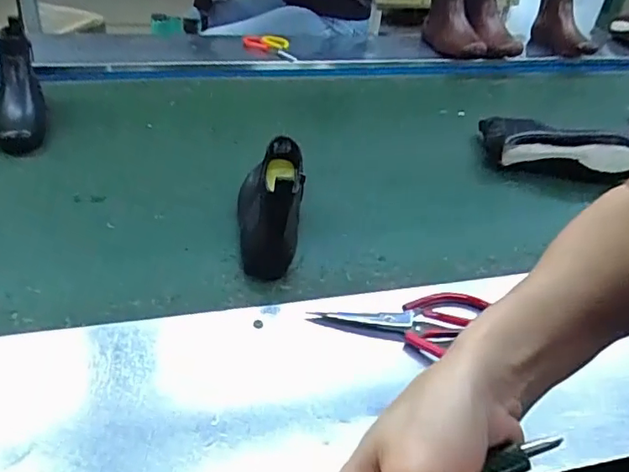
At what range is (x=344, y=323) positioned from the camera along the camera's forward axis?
0.553 meters

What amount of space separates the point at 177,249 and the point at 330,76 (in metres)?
0.724

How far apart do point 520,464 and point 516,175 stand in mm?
739

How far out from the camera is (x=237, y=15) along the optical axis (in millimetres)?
1503

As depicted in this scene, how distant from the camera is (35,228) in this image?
669 millimetres

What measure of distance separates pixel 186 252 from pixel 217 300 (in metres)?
0.094

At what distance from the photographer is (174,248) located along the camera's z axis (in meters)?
0.674

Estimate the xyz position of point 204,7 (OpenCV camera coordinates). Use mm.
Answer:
(-315, -652, 1525)

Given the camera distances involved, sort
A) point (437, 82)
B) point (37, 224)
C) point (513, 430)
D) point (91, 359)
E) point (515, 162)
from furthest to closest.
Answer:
point (437, 82), point (515, 162), point (37, 224), point (91, 359), point (513, 430)

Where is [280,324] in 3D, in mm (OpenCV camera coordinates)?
(-36, 91, 554)

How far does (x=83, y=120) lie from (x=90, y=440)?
682 millimetres

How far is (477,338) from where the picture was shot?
0.273 meters

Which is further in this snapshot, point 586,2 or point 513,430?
point 586,2

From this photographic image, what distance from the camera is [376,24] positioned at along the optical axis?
2073 millimetres

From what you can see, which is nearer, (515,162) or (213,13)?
(515,162)

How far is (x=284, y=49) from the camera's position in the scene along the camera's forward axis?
1.277 m

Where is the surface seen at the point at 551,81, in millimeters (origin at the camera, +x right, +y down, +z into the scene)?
(574, -375, 1358)

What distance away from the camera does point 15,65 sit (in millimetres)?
882

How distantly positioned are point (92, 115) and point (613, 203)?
2.823 feet

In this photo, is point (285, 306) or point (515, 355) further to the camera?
point (285, 306)

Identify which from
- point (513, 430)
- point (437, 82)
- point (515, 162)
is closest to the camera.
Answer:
point (513, 430)

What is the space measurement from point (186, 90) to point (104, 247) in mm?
678

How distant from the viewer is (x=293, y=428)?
454 millimetres
